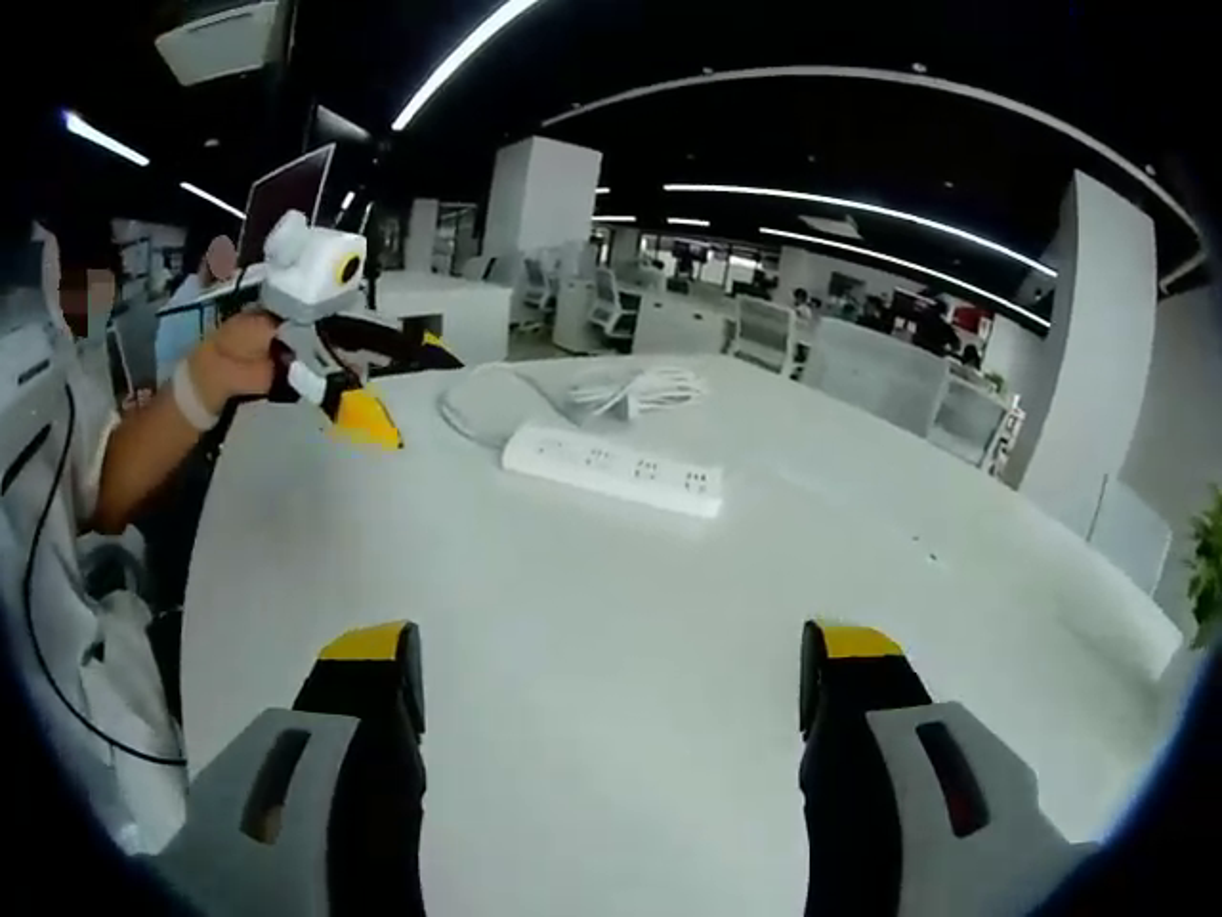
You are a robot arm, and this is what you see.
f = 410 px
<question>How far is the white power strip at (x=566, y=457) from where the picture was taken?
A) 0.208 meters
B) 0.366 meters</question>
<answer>B)</answer>
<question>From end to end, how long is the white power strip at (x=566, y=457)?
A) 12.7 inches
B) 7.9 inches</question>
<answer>B)</answer>
